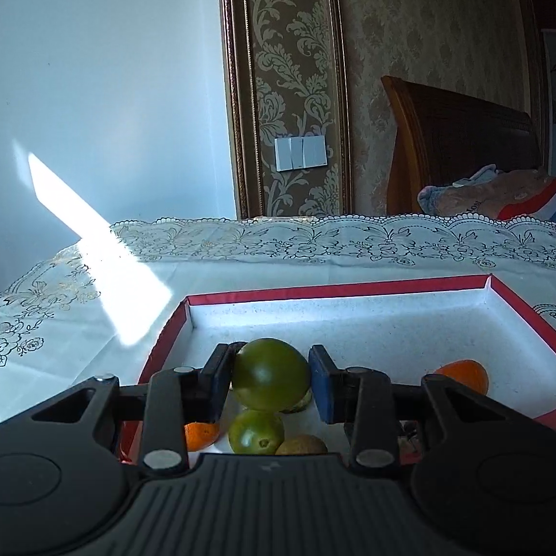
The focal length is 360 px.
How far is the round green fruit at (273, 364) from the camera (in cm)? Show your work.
Real size ≈ 3.0 cm
Endpoints: (265, 410), (278, 339)
Size in pixels = √((278 - 265)² + (410 - 339)²) = 72 px
Depth = focal length · real size / size in pixels = 360 · 3.0 / 72 = 15.0 cm
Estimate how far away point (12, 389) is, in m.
0.252
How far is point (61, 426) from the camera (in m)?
0.063
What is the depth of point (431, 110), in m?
1.205
